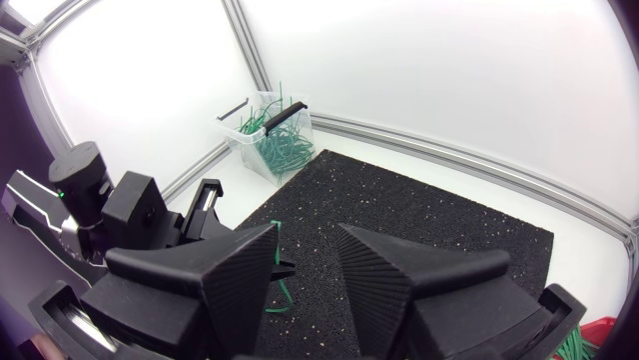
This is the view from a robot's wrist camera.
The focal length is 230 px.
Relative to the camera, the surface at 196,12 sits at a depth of 0.561 metres.
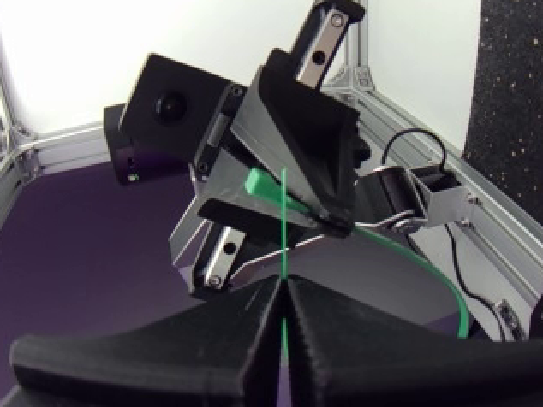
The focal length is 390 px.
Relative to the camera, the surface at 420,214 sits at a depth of 0.452 metres.
